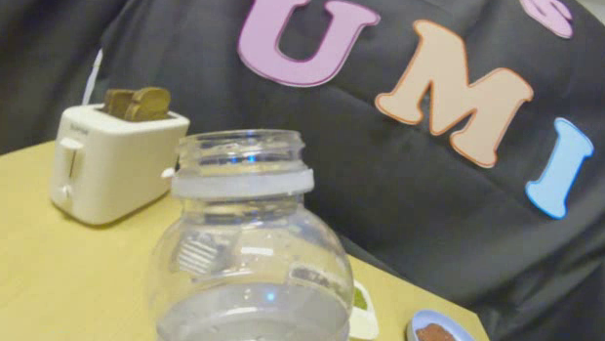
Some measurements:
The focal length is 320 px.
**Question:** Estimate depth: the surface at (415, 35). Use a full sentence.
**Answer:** Along the camera's viewing axis, the surface at (415, 35) is 67.6 centimetres out.

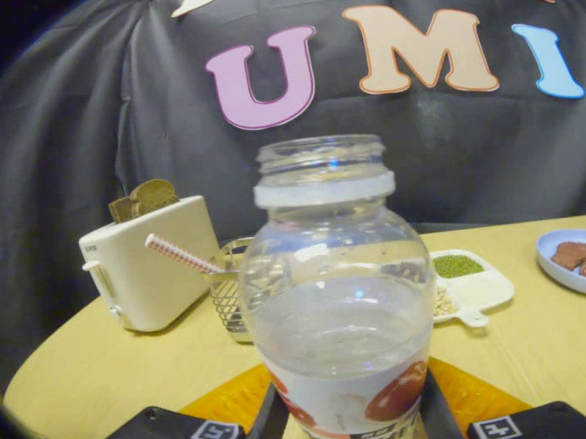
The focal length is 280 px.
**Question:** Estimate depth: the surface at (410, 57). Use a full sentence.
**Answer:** Along the camera's viewing axis, the surface at (410, 57) is 49.8 centimetres out.

